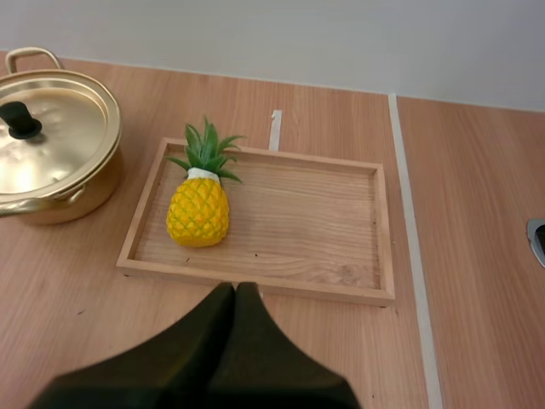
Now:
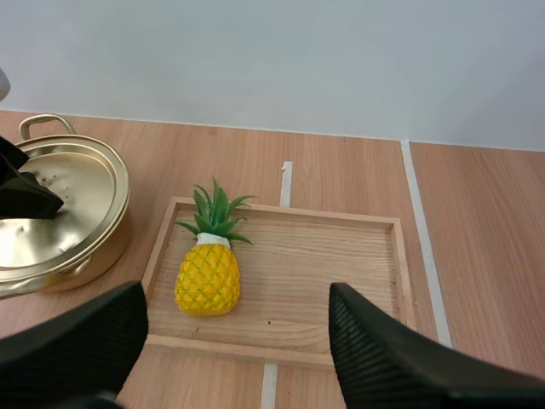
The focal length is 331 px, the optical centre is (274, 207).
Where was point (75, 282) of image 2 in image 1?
[69, 213]
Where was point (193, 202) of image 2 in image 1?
[184, 142]
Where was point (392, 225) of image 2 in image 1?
[375, 170]
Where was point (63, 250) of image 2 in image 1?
[57, 179]
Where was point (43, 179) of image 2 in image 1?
[33, 112]
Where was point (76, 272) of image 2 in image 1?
[70, 201]
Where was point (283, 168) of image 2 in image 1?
[272, 116]
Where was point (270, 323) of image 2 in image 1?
[257, 255]
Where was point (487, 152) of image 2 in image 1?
[470, 108]
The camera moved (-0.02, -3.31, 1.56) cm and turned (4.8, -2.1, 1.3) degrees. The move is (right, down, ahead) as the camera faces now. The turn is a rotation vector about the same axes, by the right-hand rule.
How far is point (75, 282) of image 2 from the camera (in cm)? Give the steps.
In image 1: (69, 213)
Lens distortion: small
Without the rotation = (69, 213) rotated by (-4.8, 2.1, -1.3) degrees = (85, 245)
Disparity in y = 245 - 282 = -37 px
Pixels from centre = 245 - 207 = 38 px
Depth = (focal length * move down - pixels from centre * move ahead) / disparity = (331 * (-3.31) - 38 * 1.56) / (-37) = (-1095.61 - 59.28) / (-37) = -1154.89 / (-37) = 31.2 cm
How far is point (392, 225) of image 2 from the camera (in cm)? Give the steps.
In image 1: (375, 170)
Lens distortion: small
Without the rotation = (375, 170) rotated by (-4.8, 2.1, -1.3) degrees = (387, 195)
Disparity in y = 195 - 225 = -30 px
Pixels from centre = 195 - 207 = -12 px
Depth = (focal length * move down - pixels from centre * move ahead) / disparity = (331 * (-3.31) - (-12) * 1.56) / (-30) = (-1095.61 - (-18.72)) / (-30) = -1076.89 / (-30) = 35.9 cm
